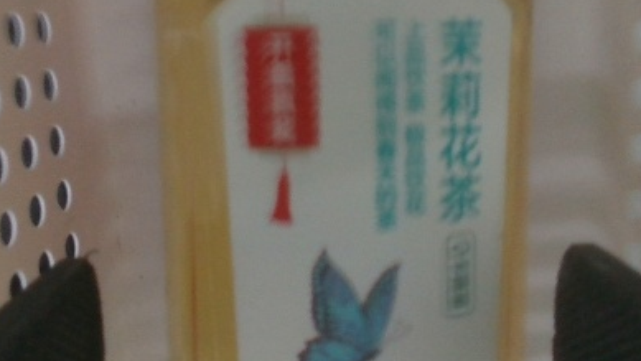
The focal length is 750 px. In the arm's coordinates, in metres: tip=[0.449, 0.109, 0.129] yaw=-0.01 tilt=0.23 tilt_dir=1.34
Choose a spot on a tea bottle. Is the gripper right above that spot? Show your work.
Tea bottle: at (341, 135)
Where the gripper would land: (316, 263)
Offset right in the picture ≈ 0.006 m
Offset up in the picture ≈ 0.024 m
Picture right, in the arm's axes = (cos(yaw), sin(yaw)) = (cos(-0.01), sin(-0.01)) = (1.000, -0.010)
Picture up, in the arm's axes = (-sin(yaw), cos(yaw)) = (0.010, 1.000)
Move = offset right × picture right + offset up × picture up = 0.006 × (1.000, -0.010) + 0.024 × (0.010, 1.000) = (0.006, 0.024) m
New position = tip + move = (0.449, 0.109) + (0.006, 0.024) = (0.455, 0.133) m
Length of the move = √(0.006² + 0.024²) = 0.025 m
Lined up (within 0.02 m)? 0.025 ≥ 0.02, so no
